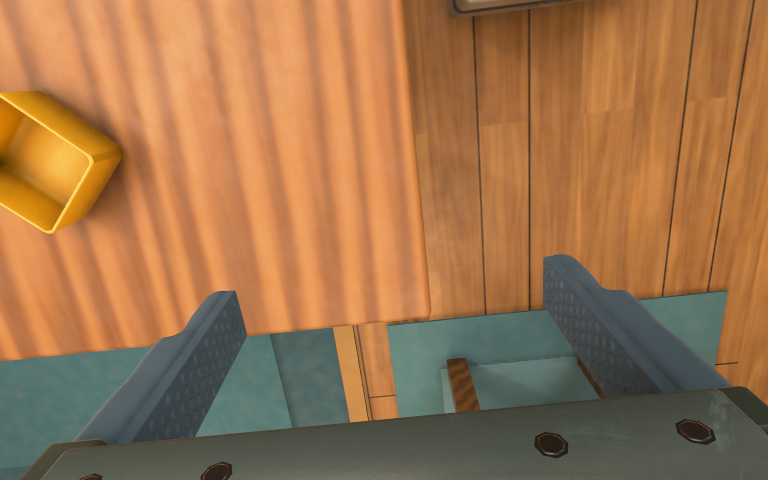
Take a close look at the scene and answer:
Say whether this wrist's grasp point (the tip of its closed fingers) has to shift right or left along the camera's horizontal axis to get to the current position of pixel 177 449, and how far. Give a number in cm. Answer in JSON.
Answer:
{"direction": "left", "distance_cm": 3.6}

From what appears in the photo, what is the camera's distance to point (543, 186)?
1186 mm

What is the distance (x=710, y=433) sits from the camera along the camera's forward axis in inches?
2.49

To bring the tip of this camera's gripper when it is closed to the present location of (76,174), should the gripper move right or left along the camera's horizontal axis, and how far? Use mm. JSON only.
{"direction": "left", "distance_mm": 297}

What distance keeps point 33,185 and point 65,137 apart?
0.100 metres

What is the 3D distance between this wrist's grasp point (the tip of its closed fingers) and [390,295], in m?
0.312

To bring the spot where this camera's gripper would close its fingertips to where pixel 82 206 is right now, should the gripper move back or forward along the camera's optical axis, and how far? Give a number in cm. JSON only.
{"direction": "forward", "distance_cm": 24.8}

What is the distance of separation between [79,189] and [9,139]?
0.099 metres

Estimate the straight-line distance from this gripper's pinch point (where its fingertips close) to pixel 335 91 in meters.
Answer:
0.286

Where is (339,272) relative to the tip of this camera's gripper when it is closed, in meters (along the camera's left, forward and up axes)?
(0.049, 0.300, -0.013)

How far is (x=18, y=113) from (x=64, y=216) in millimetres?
102

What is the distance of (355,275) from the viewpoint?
0.464m

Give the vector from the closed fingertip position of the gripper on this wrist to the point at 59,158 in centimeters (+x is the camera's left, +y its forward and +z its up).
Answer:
(30.9, 25.5, 9.8)

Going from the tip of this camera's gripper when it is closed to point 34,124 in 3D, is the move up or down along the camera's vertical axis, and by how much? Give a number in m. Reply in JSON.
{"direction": "up", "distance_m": 0.127}

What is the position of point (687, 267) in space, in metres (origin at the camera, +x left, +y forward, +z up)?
(-0.874, 1.270, -0.079)

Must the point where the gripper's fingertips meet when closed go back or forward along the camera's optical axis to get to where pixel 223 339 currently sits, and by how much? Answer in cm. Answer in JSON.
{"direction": "back", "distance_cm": 1.8}

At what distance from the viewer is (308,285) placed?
1.535 ft

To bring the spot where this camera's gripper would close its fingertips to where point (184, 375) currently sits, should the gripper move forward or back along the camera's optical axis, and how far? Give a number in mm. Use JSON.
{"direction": "back", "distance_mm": 45}

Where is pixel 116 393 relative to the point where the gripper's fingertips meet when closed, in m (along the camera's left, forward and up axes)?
(0.069, -0.052, -0.017)

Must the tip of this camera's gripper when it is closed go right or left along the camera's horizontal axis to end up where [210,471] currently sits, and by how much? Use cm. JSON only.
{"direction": "left", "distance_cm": 2.9}
